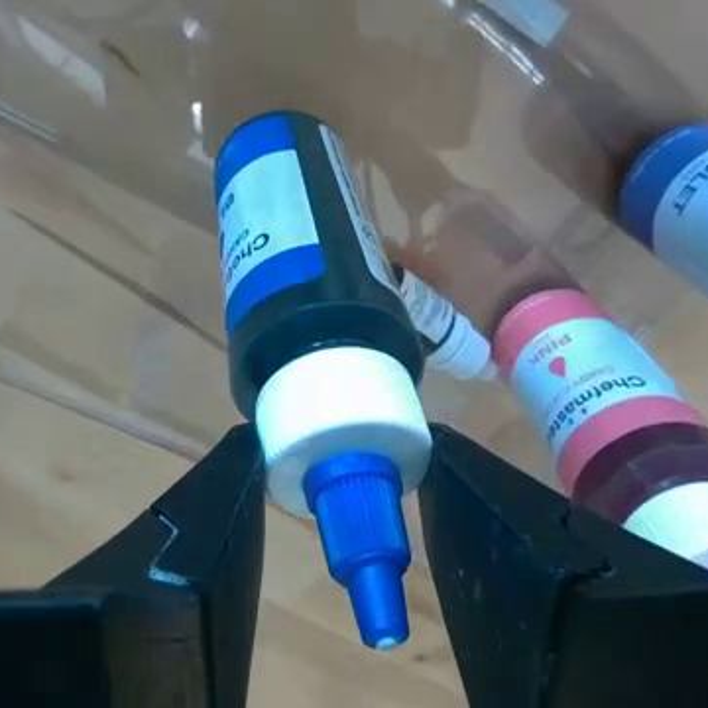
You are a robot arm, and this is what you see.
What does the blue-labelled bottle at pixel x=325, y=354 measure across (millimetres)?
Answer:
32
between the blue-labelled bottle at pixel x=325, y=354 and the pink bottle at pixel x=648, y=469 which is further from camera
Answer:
pink bottle
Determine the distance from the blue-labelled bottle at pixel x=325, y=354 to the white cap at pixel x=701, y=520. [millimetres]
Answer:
84
